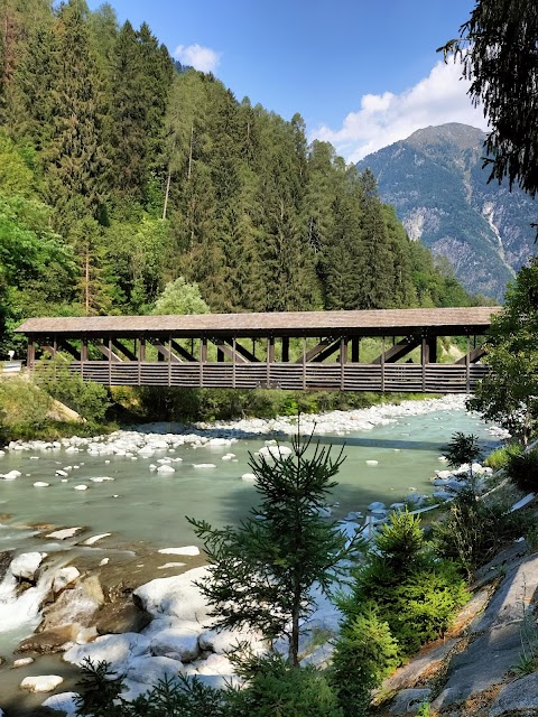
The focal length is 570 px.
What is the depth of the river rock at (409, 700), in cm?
344.2
